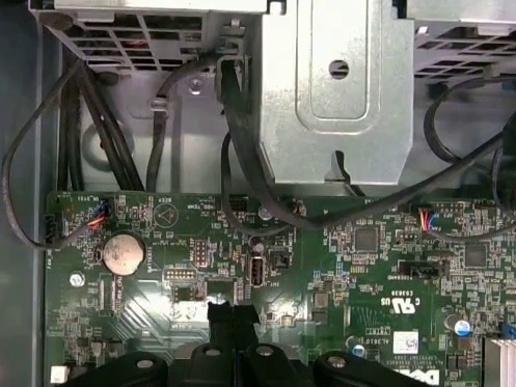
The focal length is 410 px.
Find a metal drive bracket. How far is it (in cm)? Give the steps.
Location: (336, 71)
Edges: (261, 47), (413, 49)
Size in the image = sqrt((413 - 261)**2 + (49 - 47)**2) = 152 px
True size ~ 4.8 cm
Distance = focal length * true size / size in the image = 410 * 4.8 / 152 = 12.9 cm
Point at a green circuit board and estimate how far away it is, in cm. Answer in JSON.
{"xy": [371, 288], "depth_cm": 21.3}
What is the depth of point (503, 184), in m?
0.215
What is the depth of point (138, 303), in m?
0.209
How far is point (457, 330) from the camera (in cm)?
20.5
